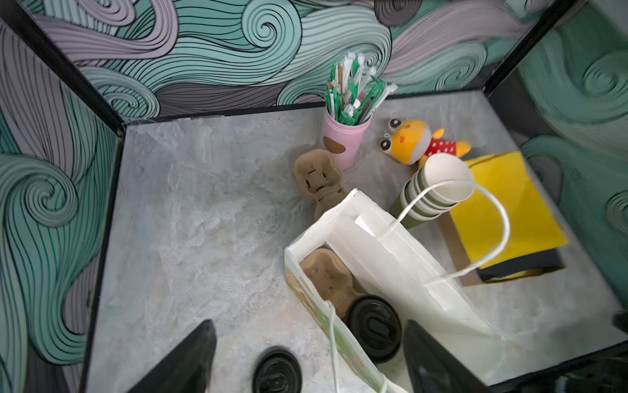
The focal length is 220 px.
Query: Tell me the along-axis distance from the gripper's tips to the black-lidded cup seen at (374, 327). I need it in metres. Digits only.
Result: 0.156
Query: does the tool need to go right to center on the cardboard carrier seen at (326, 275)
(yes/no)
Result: Yes
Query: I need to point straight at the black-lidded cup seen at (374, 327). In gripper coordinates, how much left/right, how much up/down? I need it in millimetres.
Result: 101 to the right and 218 down
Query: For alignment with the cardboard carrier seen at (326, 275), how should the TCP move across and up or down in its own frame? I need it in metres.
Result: 0.040 to the right and 0.243 down
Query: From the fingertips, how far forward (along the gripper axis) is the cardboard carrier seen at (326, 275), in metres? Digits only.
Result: 0.283
